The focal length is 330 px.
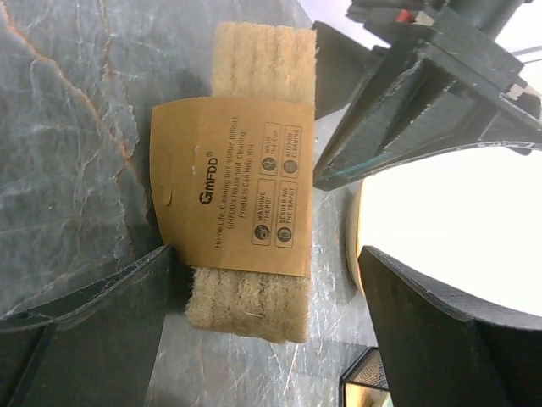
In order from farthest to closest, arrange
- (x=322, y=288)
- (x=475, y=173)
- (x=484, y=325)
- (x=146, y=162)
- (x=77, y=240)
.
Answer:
1. (x=475, y=173)
2. (x=322, y=288)
3. (x=146, y=162)
4. (x=77, y=240)
5. (x=484, y=325)

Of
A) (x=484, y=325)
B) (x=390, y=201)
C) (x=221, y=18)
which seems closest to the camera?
(x=484, y=325)

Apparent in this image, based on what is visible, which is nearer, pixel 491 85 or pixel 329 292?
pixel 491 85

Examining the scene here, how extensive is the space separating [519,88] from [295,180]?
14.4 cm

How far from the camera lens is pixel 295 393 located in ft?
0.996

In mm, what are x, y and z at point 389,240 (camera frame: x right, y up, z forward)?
(245, -73, 671)

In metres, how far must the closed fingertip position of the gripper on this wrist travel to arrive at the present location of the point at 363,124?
0.075

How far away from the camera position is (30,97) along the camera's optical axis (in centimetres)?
12.5

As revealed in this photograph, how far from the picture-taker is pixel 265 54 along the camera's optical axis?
0.487ft

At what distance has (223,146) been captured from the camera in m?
0.142

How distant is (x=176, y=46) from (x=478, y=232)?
23.99 inches

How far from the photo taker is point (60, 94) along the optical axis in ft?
0.443

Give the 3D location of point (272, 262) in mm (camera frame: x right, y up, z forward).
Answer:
(1, -24, 138)

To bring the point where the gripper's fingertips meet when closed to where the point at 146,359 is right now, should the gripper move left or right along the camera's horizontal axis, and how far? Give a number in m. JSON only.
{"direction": "left", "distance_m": 0.041}

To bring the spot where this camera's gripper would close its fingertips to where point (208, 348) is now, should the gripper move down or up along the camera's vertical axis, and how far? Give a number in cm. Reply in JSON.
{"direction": "down", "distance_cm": 6.9}

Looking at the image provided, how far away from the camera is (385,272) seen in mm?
111

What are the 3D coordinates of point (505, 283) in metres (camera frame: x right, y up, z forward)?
(0.410, -0.138, 0.570)

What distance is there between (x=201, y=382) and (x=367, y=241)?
39.9 cm

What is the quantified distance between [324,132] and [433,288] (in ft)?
1.132

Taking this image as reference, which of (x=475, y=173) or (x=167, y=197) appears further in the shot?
(x=475, y=173)

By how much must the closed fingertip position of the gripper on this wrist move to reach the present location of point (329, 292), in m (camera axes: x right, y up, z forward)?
(0.075, -0.086, 0.249)

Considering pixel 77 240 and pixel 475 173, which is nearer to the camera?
pixel 77 240

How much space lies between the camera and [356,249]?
42.6 cm

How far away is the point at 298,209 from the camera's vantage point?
140mm

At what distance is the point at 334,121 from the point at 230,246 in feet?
1.155

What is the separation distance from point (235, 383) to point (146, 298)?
0.478 feet

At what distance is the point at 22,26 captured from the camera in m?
0.124
